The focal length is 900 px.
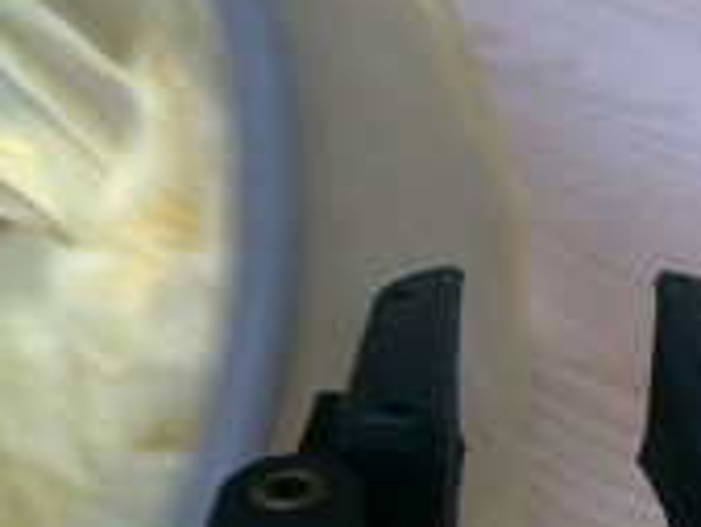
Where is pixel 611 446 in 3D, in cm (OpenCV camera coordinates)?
(10.1, 7.1, 33.6)

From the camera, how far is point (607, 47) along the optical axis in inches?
14.48

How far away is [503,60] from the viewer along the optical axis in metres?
0.385

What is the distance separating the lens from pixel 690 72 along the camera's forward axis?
35.2 centimetres

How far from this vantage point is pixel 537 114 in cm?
37.5

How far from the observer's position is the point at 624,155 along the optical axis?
0.356 meters

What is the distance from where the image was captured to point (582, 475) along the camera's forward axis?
339 millimetres

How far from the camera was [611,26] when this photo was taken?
369 mm

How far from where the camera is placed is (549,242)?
362 mm

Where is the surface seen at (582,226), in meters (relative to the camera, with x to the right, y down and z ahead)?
(0.095, -0.015, 0.358)

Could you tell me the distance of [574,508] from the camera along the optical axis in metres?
0.337
